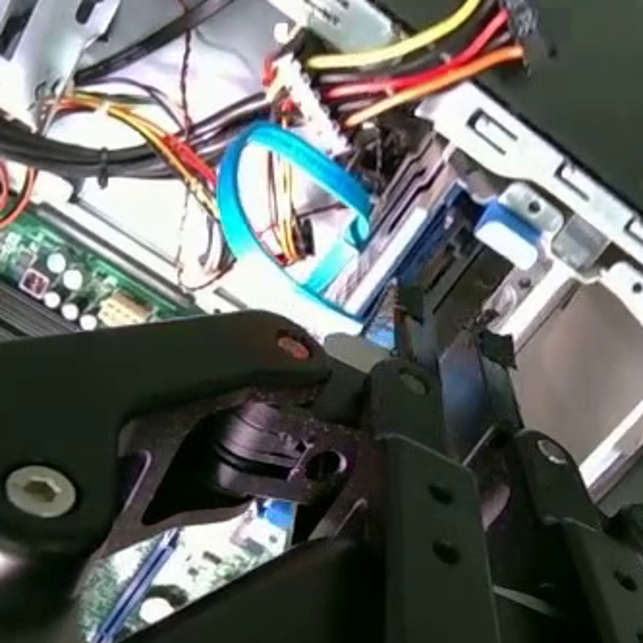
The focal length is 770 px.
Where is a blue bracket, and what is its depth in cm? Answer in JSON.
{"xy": [510, 242], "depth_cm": 19.5}
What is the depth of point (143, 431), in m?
0.088
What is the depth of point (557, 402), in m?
0.307
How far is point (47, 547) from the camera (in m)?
0.065
